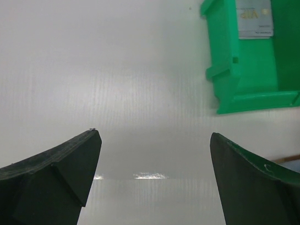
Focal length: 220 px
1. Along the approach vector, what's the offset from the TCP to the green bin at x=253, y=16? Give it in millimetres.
222mm
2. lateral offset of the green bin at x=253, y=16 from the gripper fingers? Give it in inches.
right by 5.3in
